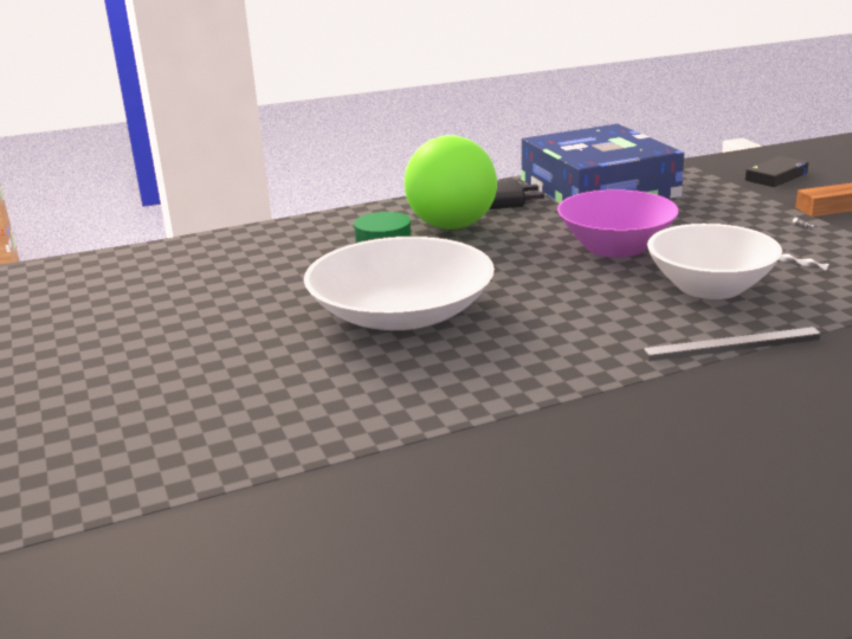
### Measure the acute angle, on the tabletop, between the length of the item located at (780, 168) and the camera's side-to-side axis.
40 degrees

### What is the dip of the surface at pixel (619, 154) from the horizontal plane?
0 degrees

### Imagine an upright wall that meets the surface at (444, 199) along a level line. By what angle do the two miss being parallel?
2 degrees

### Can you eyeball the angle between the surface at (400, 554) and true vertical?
90 degrees

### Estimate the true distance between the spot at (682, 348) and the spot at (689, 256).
5.1 inches

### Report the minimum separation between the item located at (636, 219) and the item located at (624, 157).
1.1 inches

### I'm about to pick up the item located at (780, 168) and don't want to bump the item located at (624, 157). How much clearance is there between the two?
2.9 inches

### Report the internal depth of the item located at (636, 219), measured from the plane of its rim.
1.1 inches

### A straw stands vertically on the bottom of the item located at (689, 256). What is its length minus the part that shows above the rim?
1.0 inches

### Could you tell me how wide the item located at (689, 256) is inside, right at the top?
3.2 inches

